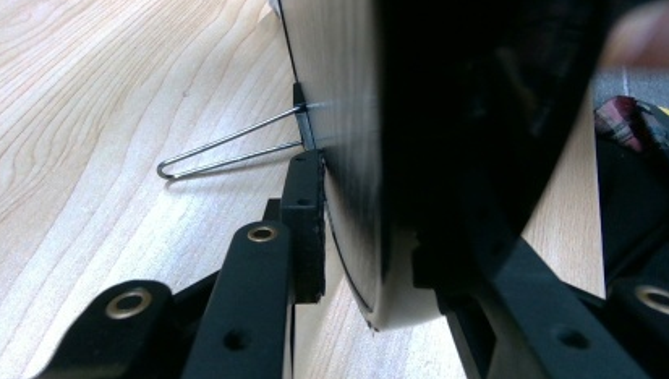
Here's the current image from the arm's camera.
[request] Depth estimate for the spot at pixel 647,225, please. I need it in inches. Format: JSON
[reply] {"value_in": 11}
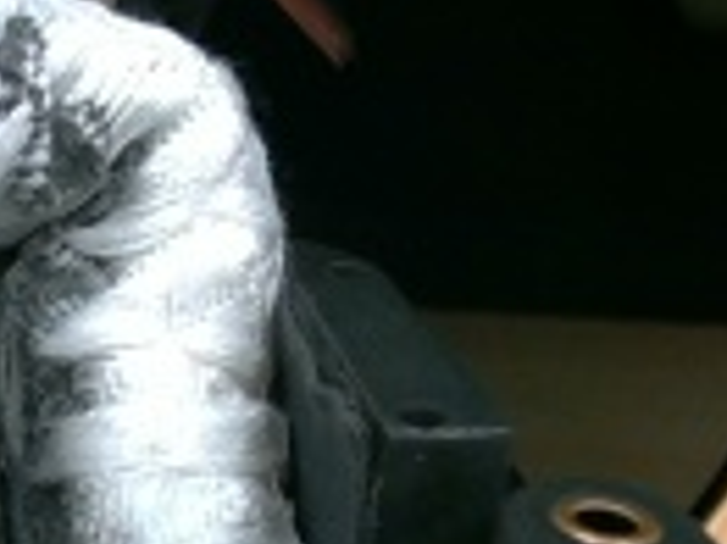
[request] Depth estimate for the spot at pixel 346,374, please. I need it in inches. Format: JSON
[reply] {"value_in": 3}
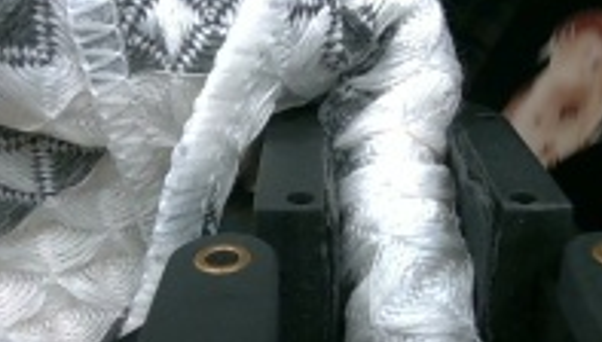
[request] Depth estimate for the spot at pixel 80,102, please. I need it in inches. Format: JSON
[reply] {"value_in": 4}
